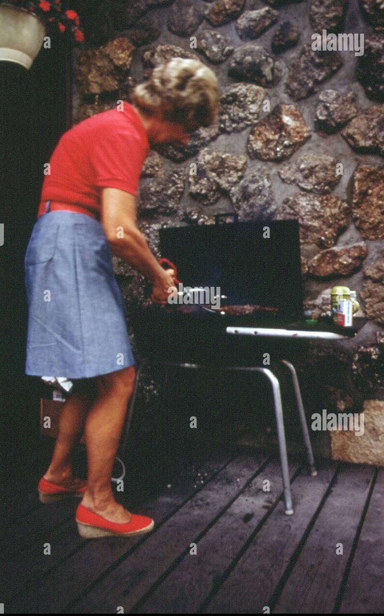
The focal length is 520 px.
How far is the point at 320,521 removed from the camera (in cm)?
208

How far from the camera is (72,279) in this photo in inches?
73.8

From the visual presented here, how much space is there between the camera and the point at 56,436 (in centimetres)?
283

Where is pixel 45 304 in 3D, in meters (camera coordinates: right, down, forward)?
(-0.54, -0.01, 1.92)

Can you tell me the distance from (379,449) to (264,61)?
206 centimetres

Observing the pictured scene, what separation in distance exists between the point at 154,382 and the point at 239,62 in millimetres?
1827

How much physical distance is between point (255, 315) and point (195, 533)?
95 centimetres

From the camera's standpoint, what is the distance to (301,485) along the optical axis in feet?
7.92

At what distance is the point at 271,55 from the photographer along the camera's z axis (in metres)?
2.75

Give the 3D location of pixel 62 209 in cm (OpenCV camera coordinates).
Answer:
(-47, -36, 192)

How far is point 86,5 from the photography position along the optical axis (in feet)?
10.6

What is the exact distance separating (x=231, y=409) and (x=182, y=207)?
3.88ft

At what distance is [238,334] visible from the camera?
2.10 m

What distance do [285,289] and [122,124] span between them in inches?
44.6

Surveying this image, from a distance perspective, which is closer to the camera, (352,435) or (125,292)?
(352,435)

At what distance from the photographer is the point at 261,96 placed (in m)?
2.78

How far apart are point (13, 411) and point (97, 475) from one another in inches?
43.4

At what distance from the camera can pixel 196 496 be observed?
2319 millimetres

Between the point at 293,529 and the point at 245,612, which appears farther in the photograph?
the point at 293,529

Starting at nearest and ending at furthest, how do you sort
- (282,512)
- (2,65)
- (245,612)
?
(245,612) < (282,512) < (2,65)

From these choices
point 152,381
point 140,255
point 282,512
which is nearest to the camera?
point 140,255

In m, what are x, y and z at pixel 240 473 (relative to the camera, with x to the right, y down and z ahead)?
(0.24, 0.81, 2.55)

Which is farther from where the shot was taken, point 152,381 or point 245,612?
point 152,381
